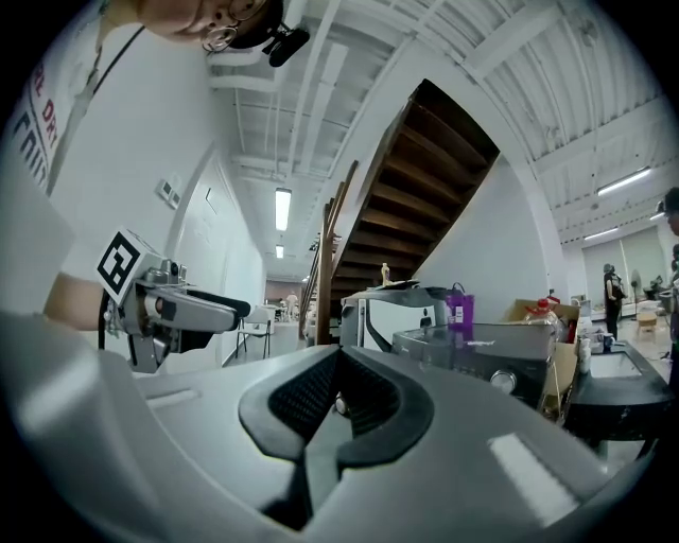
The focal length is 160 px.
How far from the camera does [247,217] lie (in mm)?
2387

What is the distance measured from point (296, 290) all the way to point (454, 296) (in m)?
3.913

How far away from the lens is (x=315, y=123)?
102.5cm

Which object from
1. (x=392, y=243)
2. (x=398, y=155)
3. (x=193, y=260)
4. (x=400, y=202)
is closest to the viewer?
(x=193, y=260)

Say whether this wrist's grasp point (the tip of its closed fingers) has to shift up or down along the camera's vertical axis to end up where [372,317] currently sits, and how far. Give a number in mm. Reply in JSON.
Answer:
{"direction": "down", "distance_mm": 283}

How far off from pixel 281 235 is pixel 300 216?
2.520 ft

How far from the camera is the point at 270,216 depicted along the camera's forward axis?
9.436ft

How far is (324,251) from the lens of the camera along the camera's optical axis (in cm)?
208.6

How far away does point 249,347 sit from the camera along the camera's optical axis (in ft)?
8.370

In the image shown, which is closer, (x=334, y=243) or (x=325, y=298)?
(x=325, y=298)

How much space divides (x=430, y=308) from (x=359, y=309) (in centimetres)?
51.9

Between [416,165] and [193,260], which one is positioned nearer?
[193,260]

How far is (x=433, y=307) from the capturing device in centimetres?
111.2

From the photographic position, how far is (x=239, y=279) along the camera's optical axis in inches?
89.10

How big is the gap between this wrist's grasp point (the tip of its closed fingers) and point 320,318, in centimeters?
190.6

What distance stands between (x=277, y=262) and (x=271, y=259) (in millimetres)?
180

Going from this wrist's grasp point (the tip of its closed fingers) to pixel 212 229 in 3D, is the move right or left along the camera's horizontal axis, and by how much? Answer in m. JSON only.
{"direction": "left", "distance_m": 1.250}

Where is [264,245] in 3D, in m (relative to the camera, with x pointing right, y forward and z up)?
(-1.870, 3.621, 0.535)

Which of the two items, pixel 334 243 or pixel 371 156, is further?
pixel 334 243

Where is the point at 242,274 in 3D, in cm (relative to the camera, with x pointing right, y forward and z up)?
(-167.1, 242.9, -10.7)

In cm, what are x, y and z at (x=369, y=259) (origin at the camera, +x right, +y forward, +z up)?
(34.5, 201.7, 10.7)

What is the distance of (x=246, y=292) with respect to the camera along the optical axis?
2736 millimetres

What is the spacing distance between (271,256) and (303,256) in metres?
0.840

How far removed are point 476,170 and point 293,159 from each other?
2040 millimetres

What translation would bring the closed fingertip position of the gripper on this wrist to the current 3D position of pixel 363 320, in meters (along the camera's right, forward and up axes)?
(0.155, 0.996, -0.324)

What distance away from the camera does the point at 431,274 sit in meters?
2.024

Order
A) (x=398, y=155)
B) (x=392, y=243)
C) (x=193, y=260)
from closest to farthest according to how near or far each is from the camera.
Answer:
(x=193, y=260) → (x=398, y=155) → (x=392, y=243)
